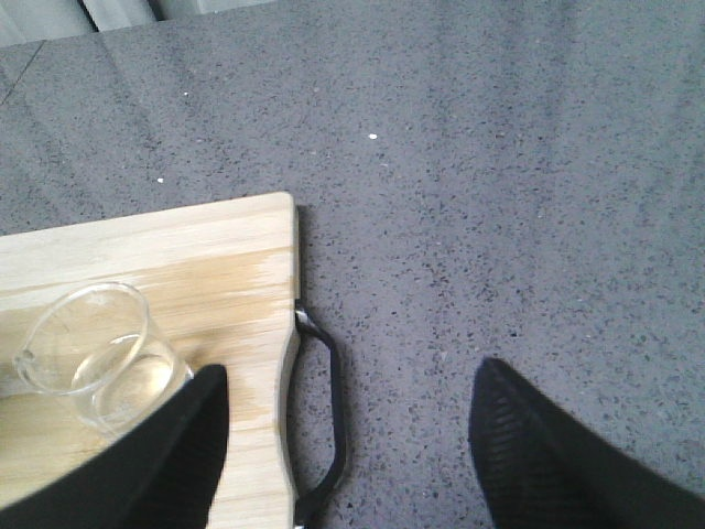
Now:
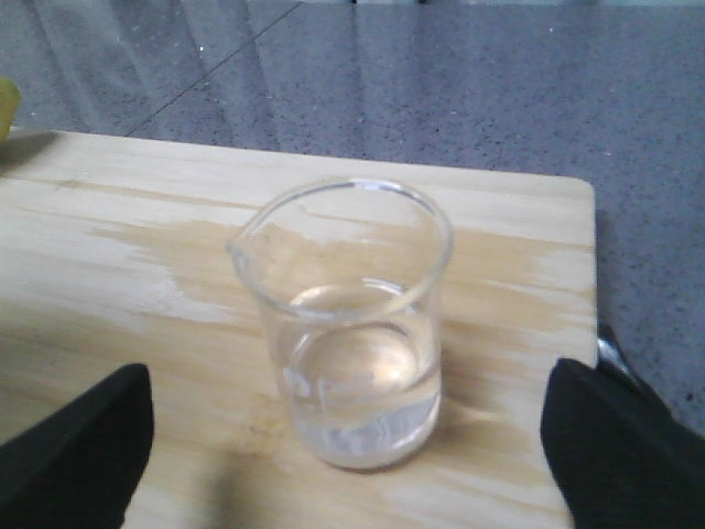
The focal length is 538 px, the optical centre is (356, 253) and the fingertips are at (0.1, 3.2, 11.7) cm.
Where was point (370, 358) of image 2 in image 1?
[147, 379]
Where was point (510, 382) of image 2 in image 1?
[242, 360]
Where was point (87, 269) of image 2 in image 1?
out of view
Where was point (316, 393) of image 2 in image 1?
[119, 416]
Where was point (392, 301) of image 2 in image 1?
[134, 347]
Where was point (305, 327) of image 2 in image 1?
[88, 394]
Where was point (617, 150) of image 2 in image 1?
[319, 148]
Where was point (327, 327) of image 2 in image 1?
[104, 384]
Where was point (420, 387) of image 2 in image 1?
[169, 387]
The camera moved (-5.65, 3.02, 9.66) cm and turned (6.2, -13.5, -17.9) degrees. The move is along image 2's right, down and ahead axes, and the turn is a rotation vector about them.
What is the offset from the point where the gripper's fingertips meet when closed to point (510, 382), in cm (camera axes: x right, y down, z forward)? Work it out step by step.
Match in image 1: (242, 360)
Lens distortion: small
With the camera's turn undone = (242, 360) rotated by (-6.2, 13.5, 17.9) degrees = (331, 396)
Disparity in x = 331 − 510 = -179 px
Pixels from centre = 331 − 356 = -25 px
Depth = (focal length × move right − pixels from centre × move ahead) / disparity = (538 × (-5.65) − (-25) × 9.66) / (-179) = (-3039.7 − (-241.5)) / (-179) = -2798.2 / (-179) = 15.6 cm
Right of the camera = (x − centre x) × depth / focal length = (510 − 356) × 15.6 / 538 = 4.5 cm
Down from the camera = (y − centre y) × depth / focal length = (382 − 253) × 15.6 / 538 = 3.7 cm
Offset = (right, down, depth) − fingertips = (4.5, 3.7, 15.6) − (0.1, 3.2, 11.7) = (4.4, 0.5, 3.9) cm
If I closed now, would that point be between the fingertips? no
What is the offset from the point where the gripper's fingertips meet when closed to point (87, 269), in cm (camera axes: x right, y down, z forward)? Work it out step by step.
Match in image 1: out of view, so can't triangulate
Depth by eye ≈ 21.7 cm
Right of the camera ≈ -10.7 cm
Down from the camera ≈ 0.7 cm
Offset = (right, down, depth) − fingertips = (-10.7, 0.7, 21.7) − (0.1, 3.2, 11.7) = (-10.8, -2.5, 10.0) cm
If I closed now, would that point be between the fingertips? no
